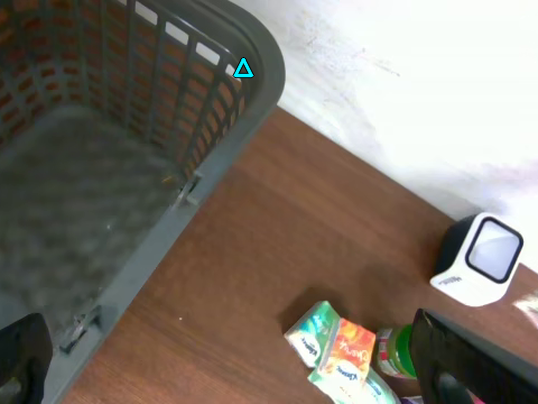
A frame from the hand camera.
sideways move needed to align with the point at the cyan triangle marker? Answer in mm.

9 mm right

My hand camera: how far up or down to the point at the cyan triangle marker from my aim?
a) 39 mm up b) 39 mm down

a) 39 mm up

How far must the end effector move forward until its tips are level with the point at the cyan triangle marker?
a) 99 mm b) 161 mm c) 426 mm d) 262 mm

d) 262 mm

